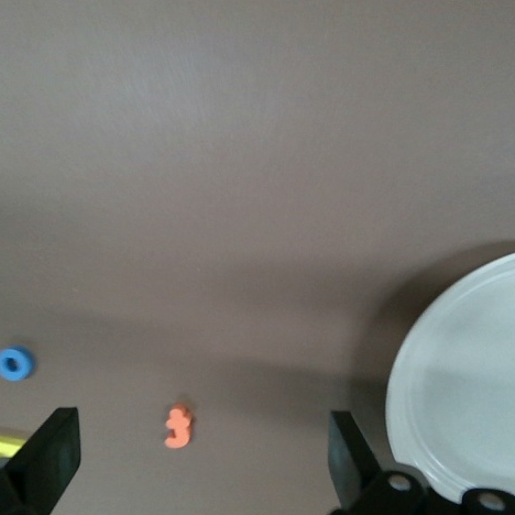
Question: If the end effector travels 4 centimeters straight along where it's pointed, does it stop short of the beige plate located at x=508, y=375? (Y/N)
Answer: Y

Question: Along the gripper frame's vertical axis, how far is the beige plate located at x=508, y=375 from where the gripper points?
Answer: down: 2.3 centimeters

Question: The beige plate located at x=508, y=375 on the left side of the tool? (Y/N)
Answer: N

